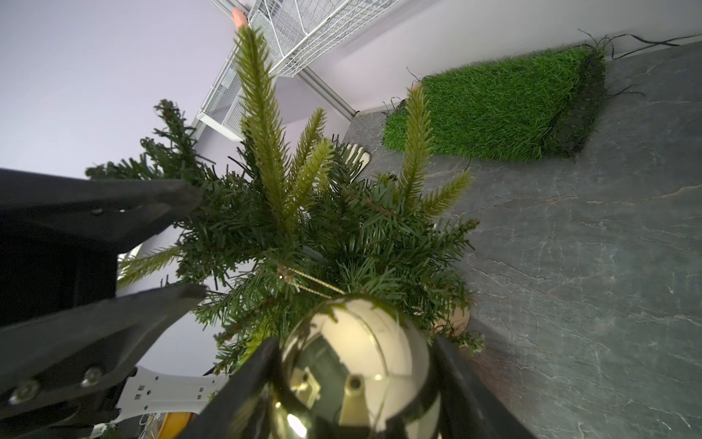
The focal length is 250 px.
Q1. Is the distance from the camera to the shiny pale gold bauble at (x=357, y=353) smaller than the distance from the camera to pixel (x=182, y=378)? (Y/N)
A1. Y

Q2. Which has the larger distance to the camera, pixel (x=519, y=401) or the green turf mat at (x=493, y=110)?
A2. I think the green turf mat at (x=493, y=110).

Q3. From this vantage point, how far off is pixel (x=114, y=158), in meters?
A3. Maybe 0.597m.

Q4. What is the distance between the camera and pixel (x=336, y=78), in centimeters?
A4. Somewhere near 72.4cm.

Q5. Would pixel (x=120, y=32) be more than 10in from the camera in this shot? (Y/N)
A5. Y

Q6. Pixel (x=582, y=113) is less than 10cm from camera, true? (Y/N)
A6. N

